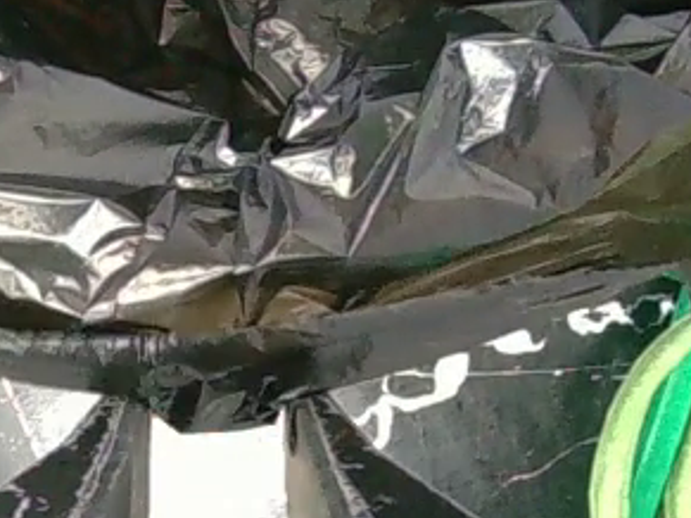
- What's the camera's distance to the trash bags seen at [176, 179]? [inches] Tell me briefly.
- The depth is 4.6 inches.
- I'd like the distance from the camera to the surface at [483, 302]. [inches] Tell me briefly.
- It's 4.9 inches away.
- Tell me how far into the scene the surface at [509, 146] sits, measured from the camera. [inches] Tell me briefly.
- Roughly 4.3 inches.
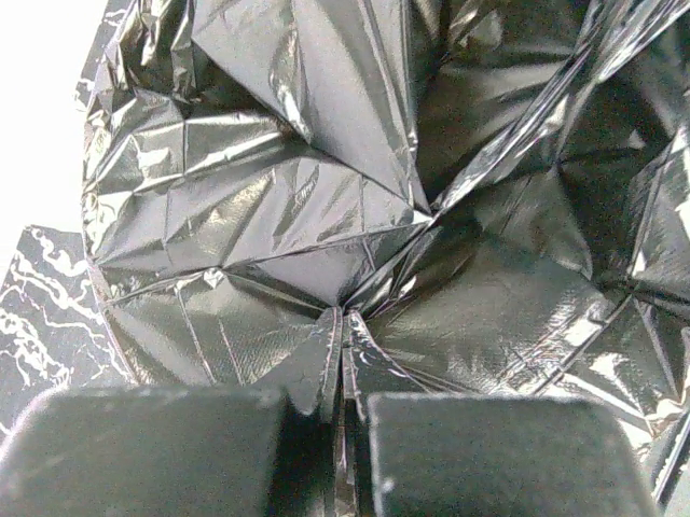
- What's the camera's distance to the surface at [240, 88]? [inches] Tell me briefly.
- The depth is 7.2 inches.
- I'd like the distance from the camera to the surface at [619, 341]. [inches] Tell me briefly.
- It's 5.1 inches away.
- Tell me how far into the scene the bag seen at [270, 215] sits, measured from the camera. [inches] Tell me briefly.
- Roughly 6.1 inches.
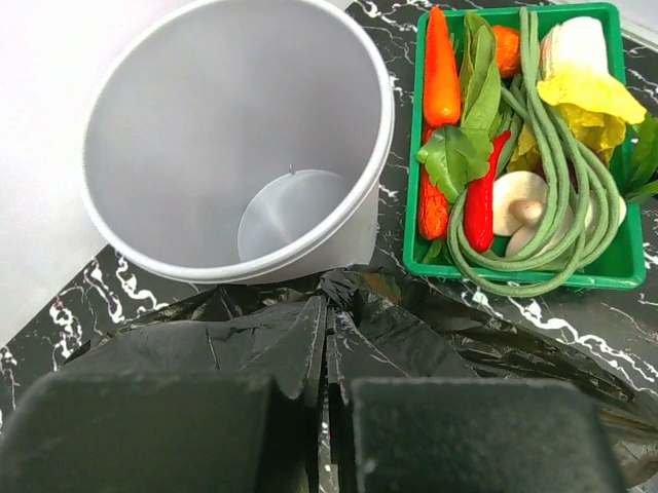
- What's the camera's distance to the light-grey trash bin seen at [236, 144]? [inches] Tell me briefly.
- The depth is 18.8 inches.
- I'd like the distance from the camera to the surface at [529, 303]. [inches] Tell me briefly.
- It's 18.7 inches away.
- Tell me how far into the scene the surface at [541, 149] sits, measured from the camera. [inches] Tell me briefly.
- Roughly 17.2 inches.
